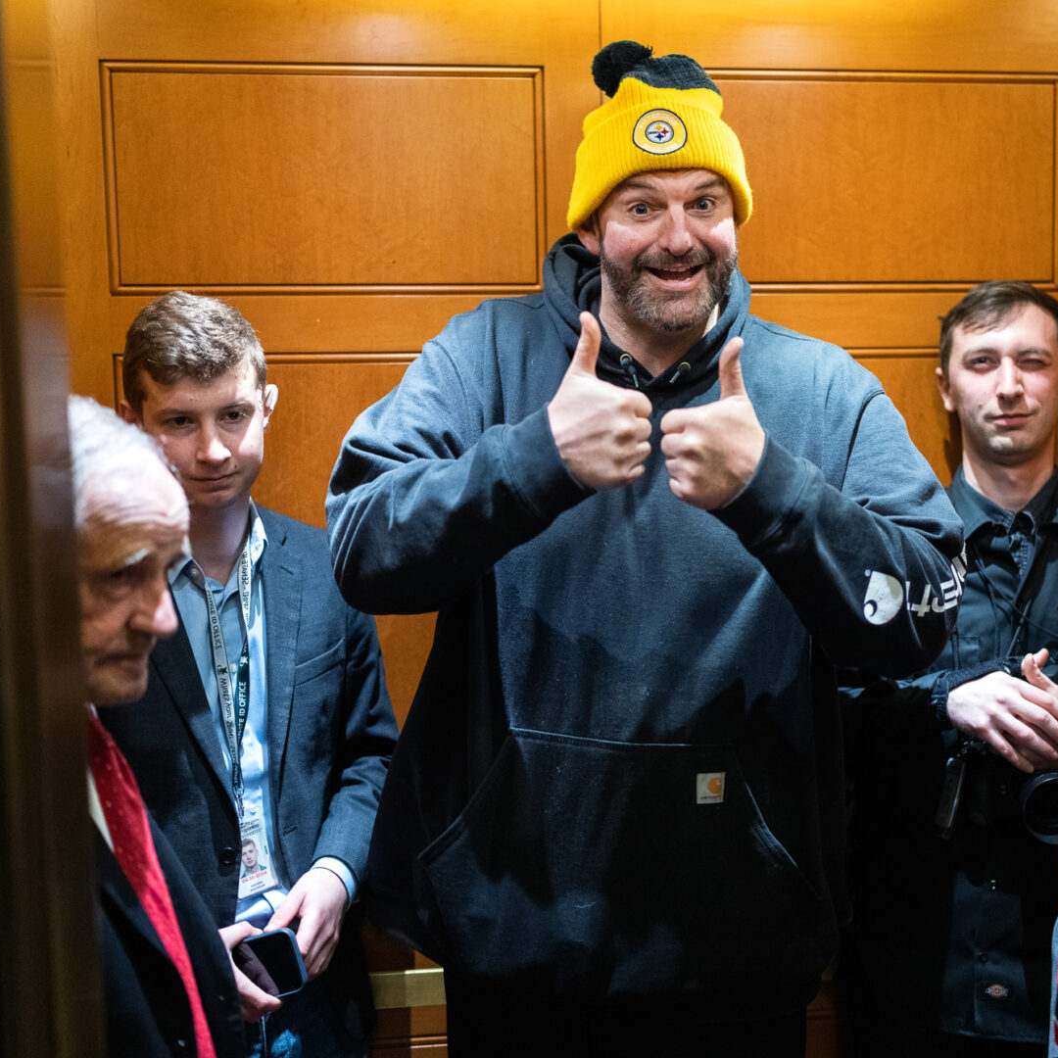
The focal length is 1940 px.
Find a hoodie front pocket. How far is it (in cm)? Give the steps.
Location: (624, 876)
Edge pixels: (431, 844), (831, 911)
Apparent size = √((831 - 431)² + (911 - 844)²) = 406 px
True size ≈ 46.0 cm
Distance = focal length × true size / apparent size = 1940 × 46.0 / 406 = 219.8 cm
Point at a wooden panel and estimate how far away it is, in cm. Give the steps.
Location: (322, 174)
Edge pixels: (110, 174), (539, 181)
Apparent size = √((539 - 110)² + (181 - 174)²) = 429 px
True size ≈ 65.1 cm
Distance = focal length × true size / apparent size = 1940 × 65.1 / 429 = 294.4 cm
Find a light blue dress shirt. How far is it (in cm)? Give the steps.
Location: (258, 678)
Edge pixels: (251, 504), (289, 884)
Apparent size = √((289 - 251)² + (884 - 504)²) = 382 px
True size ≈ 43.8 cm
Distance = focal length × true size / apparent size = 1940 × 43.8 / 382 = 222.4 cm
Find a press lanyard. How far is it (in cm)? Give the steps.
Location: (242, 678)
Edge pixels: (242, 814), (245, 538)
Apparent size = √((245 - 242)² + (814 - 538)²) = 276 px
True size ≈ 31.7 cm
Distance = focal length × true size / apparent size = 1940 × 31.7 / 276 = 222.8 cm
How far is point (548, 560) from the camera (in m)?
2.24
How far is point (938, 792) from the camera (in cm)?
259.3
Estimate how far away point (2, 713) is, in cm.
139.5
